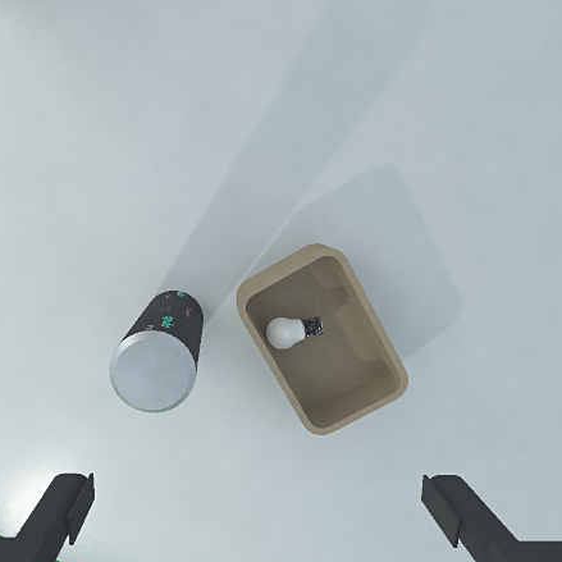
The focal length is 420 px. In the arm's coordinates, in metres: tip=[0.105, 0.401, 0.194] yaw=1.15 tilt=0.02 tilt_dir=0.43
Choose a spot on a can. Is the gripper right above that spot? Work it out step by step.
Can: pixel (159, 353)
Spot straight below the gripper: (232, 308)
Error right in the image ≈ -0.048 m
Error up in the image ≈ 0.004 m
Image right, in the arm's axes = (cos(yaw), sin(yaw)) = (cos(1.15), sin(1.15)) = (0.408, 0.913)
Image up, in the arm's axes = (-sin(yaw), cos(yaw)) = (-0.913, 0.408)
Move = error right · image right + error up · image up = -0.048 · (0.408, 0.913) + 0.004 · (-0.913, 0.408) = (-0.023, -0.042) m
New position = tip + move = (0.105, 0.401) + (-0.023, -0.042) = (0.082, 0.359) m
Distance to move = √((-0.023)² + (-0.042)²) = 0.048 m
Lined up (within 0.02 m)? 0.048 ≥ 0.02, so no
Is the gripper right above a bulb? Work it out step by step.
Bulb: pixel (292, 330)
Spot straight below the gripper: (232, 308)
Error right in the image ≈ 0.050 m
Error up in the image ≈ -0.014 m
Image right, in the arm's axes = (cos(yaw), sin(yaw)) = (cos(1.15), sin(1.15)) = (0.408, 0.913)
Image up, in the arm's axes = (-sin(yaw), cos(yaw)) = (-0.913, 0.408)
Move = error right · image right + error up · image up = 0.050 · (0.408, 0.913) + (-0.014) · (-0.913, 0.408) = (0.033, 0.040) m
New position = tip + move = (0.105, 0.401) + (0.033, 0.040) = (0.138, 0.441) m
Distance to move = √(0.033² + 0.040²) = 0.052 m
Lined up (within 0.02 m)? 0.052 ≥ 0.02, so no
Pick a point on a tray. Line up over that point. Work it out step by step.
Tray: pixel (334, 359)
Spot straight below the gripper: (232, 308)
Error right in the image ≈ 0.095 m
Error up in the image ≈ -0.048 m
Image right, in the arm's axes = (cos(yaw), sin(yaw)) = (cos(1.15), sin(1.15)) = (0.408, 0.913)
Image up, in the arm's axes = (-sin(yaw), cos(yaw)) = (-0.913, 0.408)
Move = error right · image right + error up · image up = 0.095 · (0.408, 0.913) + (-0.048) · (-0.913, 0.408) = (0.083, 0.067) m
New position = tip + move = (0.105, 0.401) + (0.083, 0.067) = (0.188, 0.468) m
Distance to move = √(0.083² + 0.067²) = 0.107 m
Lined up before the move (within 0.02 m)? 0.107 ≥ 0.02, so no
